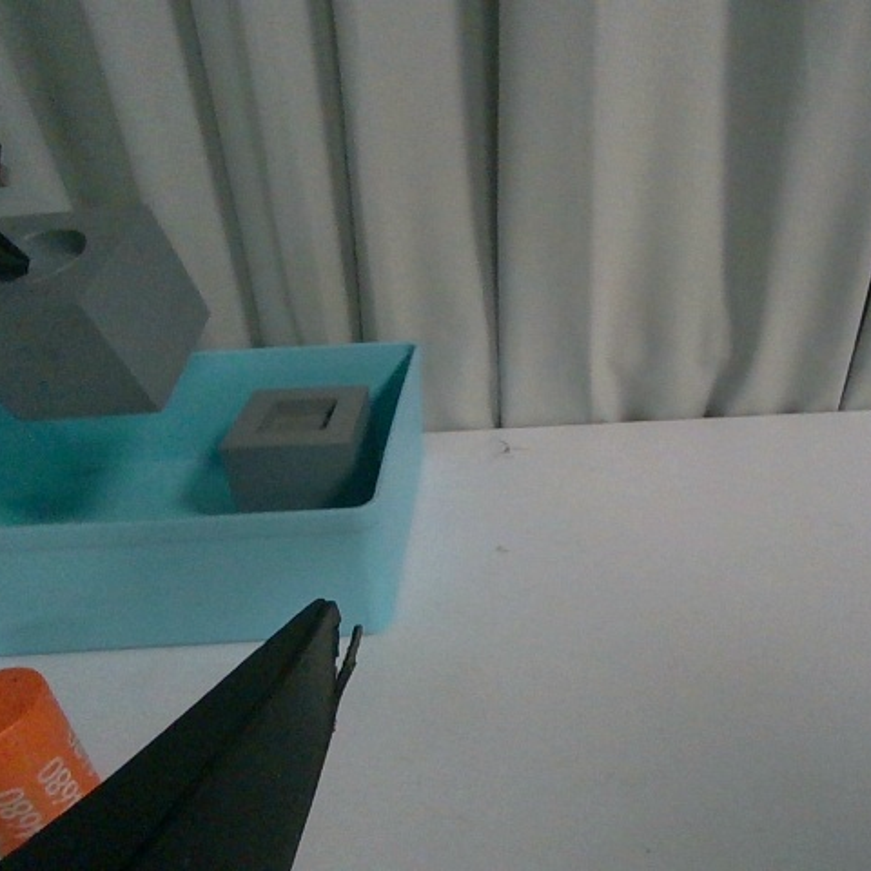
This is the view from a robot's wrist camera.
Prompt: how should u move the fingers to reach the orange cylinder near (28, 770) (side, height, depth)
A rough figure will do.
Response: Left 0.24 m, down 0.21 m and forward 0.12 m

